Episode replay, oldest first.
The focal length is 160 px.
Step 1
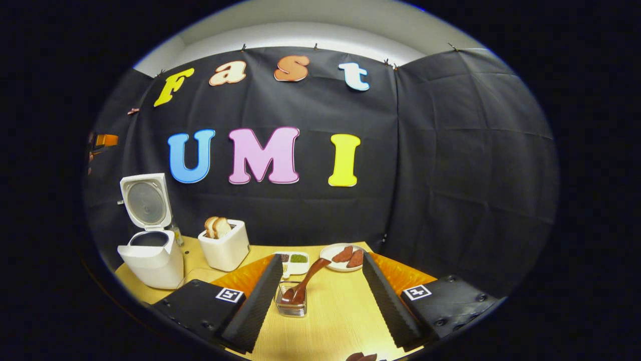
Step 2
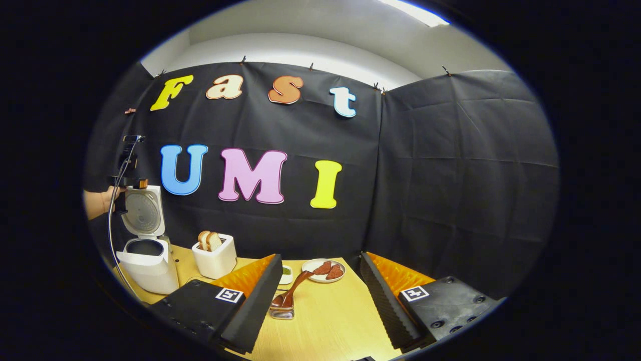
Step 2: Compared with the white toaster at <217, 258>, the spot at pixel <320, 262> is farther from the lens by 0.273 m.
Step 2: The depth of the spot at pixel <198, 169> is 0.682 m.
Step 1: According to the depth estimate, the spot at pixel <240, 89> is 0.669 m from the camera.
